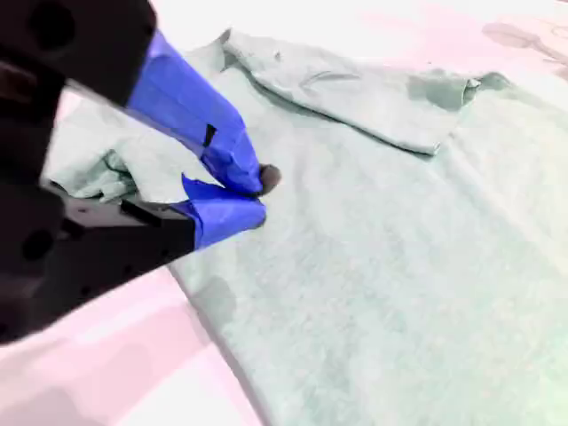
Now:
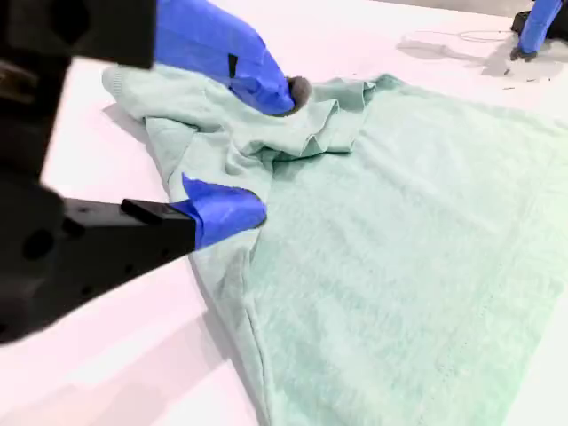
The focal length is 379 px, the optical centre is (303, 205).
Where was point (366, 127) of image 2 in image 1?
[457, 130]
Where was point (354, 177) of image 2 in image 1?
[430, 185]
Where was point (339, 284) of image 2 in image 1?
[385, 300]
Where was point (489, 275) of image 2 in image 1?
[557, 333]
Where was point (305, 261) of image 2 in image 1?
[355, 266]
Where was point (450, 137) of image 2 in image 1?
[554, 160]
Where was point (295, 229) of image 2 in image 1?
[352, 229]
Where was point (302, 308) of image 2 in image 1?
[340, 316]
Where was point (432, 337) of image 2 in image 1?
[473, 386]
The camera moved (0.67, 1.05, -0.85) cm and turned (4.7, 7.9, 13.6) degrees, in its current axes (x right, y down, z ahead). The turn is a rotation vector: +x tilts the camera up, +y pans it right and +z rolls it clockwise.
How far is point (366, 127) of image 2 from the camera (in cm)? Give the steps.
Match in image 1: (457, 130)
Lens distortion: too large to triangulate
Estimated depth ≈ 25.3 cm
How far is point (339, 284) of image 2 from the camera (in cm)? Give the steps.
Match in image 1: (385, 300)
Lens distortion: too large to triangulate
Estimated depth ≈ 15.4 cm
